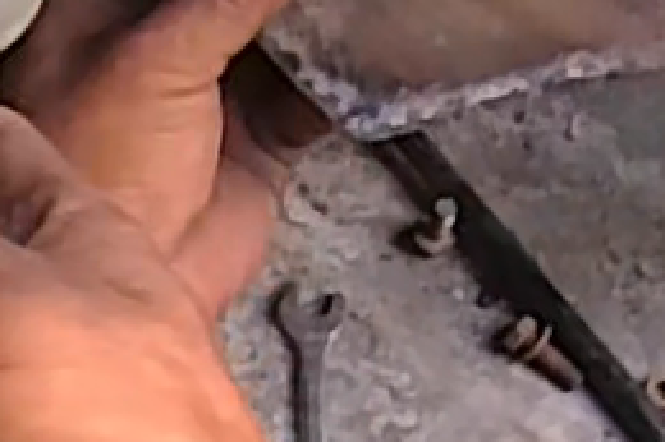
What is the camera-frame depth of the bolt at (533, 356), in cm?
78.9
